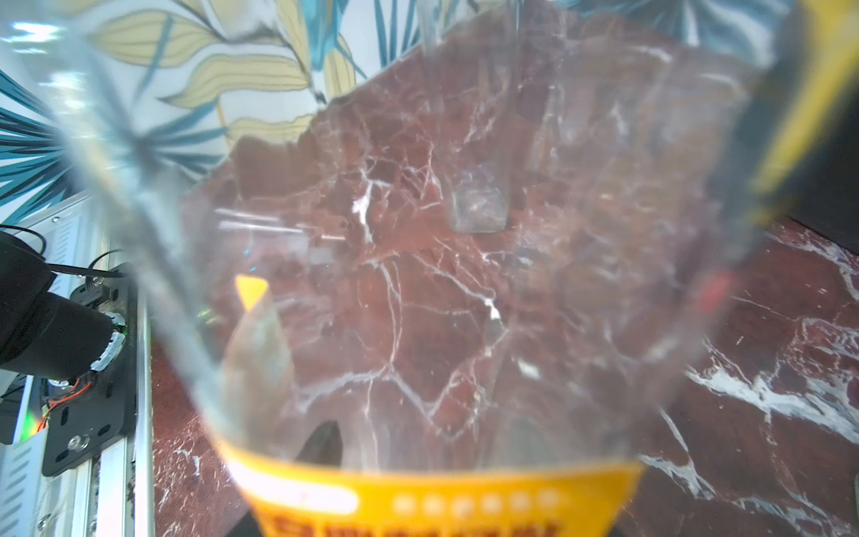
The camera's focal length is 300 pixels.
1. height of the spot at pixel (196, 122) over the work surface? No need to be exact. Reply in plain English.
Its height is 38 mm.
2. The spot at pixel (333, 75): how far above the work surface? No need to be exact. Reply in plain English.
Its height is 23 mm.
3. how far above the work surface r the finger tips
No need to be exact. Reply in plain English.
The drop is 142 mm.
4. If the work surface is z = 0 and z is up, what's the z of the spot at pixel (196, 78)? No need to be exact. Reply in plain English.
It's 73 mm up.
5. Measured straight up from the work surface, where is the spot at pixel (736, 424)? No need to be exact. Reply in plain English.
It's 0 mm up.
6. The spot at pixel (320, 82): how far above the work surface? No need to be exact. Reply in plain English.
Its height is 21 mm.
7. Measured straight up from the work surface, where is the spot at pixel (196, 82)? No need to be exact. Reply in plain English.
Its height is 70 mm.
